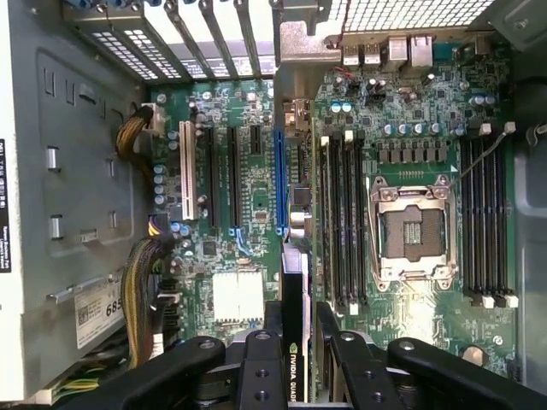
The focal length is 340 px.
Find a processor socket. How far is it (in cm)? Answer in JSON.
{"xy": [410, 231], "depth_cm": 29.7}
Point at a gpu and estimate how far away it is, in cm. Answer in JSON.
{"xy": [295, 291], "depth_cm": 14.4}
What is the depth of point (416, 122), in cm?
29.6
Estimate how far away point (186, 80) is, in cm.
29.7
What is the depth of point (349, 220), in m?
0.296
